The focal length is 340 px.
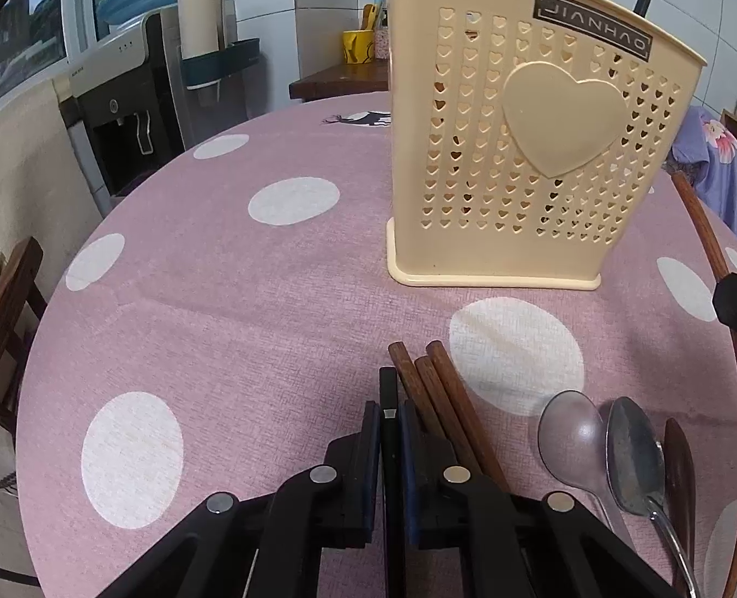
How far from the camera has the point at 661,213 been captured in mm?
246

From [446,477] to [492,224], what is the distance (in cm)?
11.5

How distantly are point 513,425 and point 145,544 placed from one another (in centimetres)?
16.6

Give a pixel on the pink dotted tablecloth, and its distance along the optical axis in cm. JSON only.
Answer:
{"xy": [213, 309], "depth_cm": 17.0}

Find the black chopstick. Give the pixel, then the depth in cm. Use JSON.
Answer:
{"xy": [388, 396], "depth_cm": 12.4}

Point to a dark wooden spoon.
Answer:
(677, 472)

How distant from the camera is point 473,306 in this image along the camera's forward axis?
164mm

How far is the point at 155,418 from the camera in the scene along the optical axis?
0.127m

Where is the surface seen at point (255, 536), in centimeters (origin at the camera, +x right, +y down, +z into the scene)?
(-2.8, 5.5, 6.1)

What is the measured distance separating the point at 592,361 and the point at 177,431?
0.201 metres

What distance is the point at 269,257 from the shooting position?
0.195 meters

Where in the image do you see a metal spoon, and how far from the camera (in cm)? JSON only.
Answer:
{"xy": [635, 455], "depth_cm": 9.6}

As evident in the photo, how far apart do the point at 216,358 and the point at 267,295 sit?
44mm

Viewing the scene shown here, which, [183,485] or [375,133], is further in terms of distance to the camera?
[375,133]

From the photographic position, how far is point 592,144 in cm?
10.5

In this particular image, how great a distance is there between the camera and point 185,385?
5.48 inches

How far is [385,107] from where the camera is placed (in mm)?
409

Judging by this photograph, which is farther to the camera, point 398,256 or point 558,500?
point 398,256

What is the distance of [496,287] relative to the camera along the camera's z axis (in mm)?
173

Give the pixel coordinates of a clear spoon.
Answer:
(572,438)

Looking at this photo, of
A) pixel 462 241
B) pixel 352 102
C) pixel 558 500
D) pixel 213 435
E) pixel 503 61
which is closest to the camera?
pixel 558 500

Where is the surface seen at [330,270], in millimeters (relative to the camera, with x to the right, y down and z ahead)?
(-21, -16, 185)
